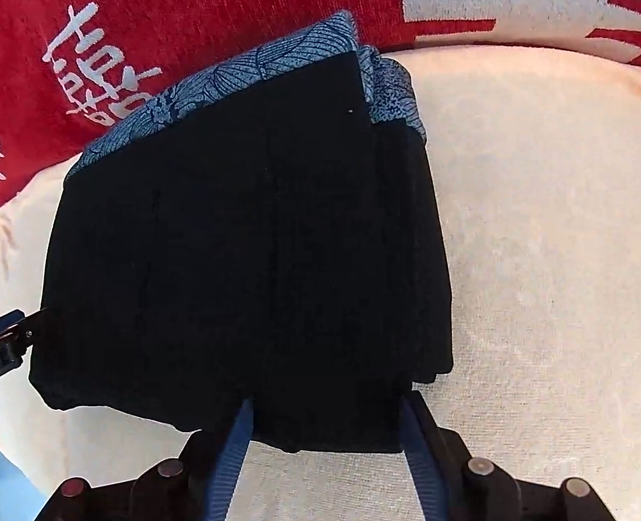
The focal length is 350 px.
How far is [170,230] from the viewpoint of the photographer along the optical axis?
0.165 m

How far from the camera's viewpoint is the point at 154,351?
0.501 ft

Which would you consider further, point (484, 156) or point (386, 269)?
point (484, 156)

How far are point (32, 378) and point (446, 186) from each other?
326 mm

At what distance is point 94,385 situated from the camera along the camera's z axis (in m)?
0.167

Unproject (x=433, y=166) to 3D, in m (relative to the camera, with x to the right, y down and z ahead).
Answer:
(0.061, -0.053, 0.179)

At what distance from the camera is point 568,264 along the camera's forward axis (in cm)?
13.9

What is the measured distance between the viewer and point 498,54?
17.5 cm

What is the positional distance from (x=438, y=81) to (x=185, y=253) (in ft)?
0.584

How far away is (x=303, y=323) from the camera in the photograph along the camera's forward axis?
0.130 meters

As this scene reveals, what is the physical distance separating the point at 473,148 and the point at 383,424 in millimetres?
148

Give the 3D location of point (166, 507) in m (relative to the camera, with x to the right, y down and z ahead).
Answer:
(-0.034, 0.051, 0.055)

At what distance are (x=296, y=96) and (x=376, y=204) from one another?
6.8 centimetres

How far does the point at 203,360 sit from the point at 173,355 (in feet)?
0.061

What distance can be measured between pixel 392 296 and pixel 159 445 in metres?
0.187

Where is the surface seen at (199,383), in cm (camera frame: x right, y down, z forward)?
(-5.4, 5.3, 14.1)

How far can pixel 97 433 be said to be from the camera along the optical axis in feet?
0.741

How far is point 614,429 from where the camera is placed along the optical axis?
10.5 cm

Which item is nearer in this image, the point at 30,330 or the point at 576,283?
the point at 576,283

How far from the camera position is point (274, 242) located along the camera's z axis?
14.1cm

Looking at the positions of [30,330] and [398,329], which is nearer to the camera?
[398,329]
